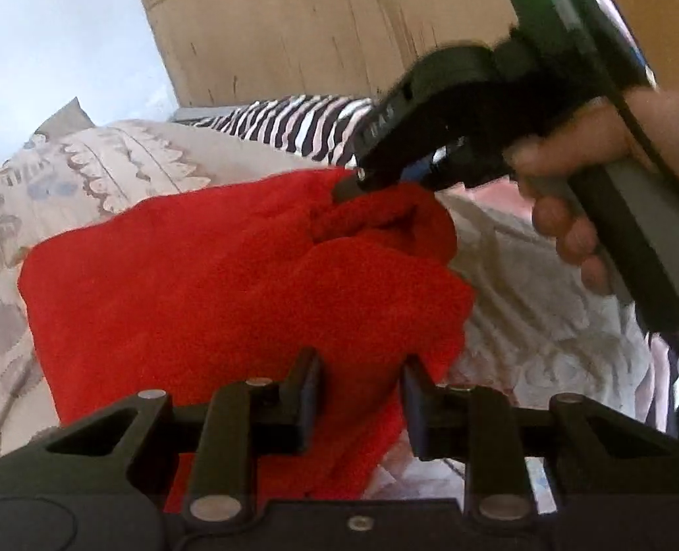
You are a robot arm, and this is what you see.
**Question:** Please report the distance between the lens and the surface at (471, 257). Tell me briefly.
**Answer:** Roughly 29.7cm.

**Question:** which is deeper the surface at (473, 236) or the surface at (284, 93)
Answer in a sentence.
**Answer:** The surface at (284, 93) is deeper.

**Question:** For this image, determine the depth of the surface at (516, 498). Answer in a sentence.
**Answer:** It's roughly 6.2cm from the lens.

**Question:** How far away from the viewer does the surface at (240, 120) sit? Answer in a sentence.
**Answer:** The depth is 79.3cm.

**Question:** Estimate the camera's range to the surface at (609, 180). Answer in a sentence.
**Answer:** The surface at (609, 180) sits about 16.6cm away.

